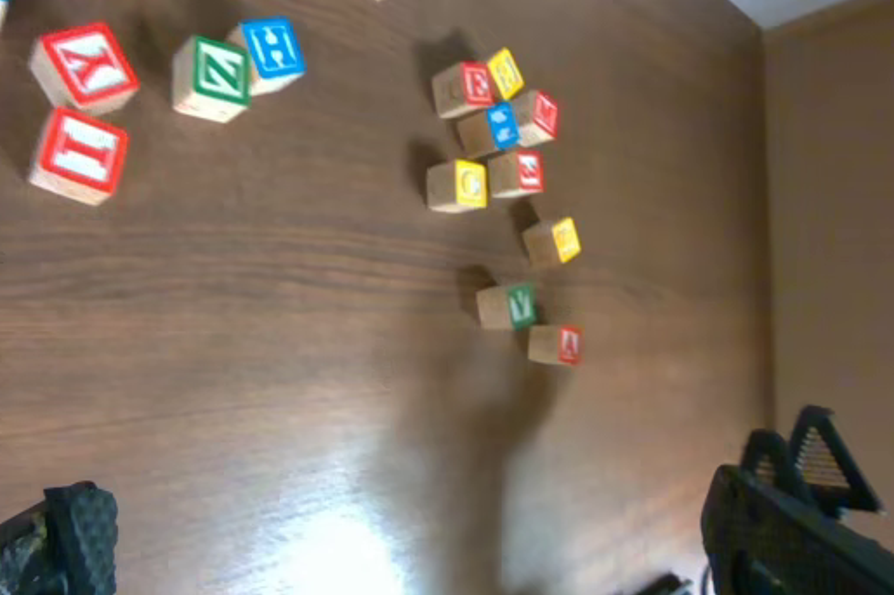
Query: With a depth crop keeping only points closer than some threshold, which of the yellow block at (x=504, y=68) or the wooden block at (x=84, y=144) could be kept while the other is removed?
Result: the wooden block
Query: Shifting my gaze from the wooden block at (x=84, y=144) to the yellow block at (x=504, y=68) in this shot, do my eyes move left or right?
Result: right
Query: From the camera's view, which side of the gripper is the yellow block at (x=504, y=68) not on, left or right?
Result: left
